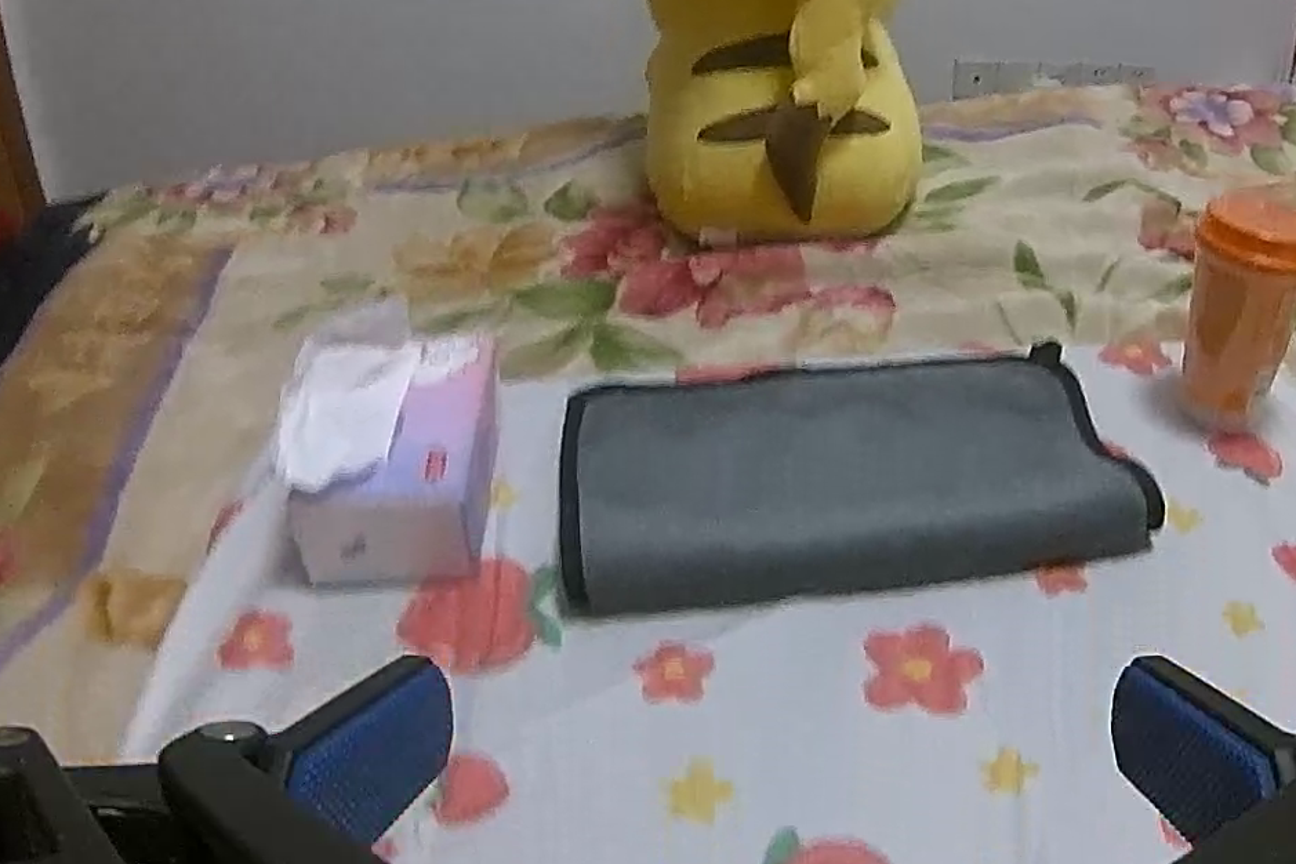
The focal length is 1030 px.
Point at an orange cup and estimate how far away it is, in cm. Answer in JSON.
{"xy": [1259, 256], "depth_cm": 52.6}
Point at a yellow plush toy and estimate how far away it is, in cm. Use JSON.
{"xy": [783, 119], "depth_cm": 75.4}
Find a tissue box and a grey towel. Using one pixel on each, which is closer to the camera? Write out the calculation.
Tissue box: at (407, 518), depth ~ 45.6 cm
Grey towel: at (845, 479), depth ~ 53.6 cm
Depths: 45.6 < 53.6
Closer to the camera: tissue box
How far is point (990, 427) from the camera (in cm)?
58.0
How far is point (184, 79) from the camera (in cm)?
154.8
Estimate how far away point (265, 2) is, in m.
1.507
